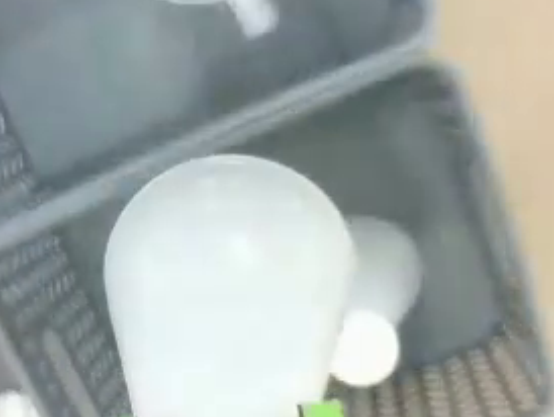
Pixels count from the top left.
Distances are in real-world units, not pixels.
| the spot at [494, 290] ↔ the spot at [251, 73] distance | 0.228 m |
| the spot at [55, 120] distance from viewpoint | 0.517 m |
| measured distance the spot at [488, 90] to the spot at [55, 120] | 0.309 m |
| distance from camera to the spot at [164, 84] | 0.504 m |
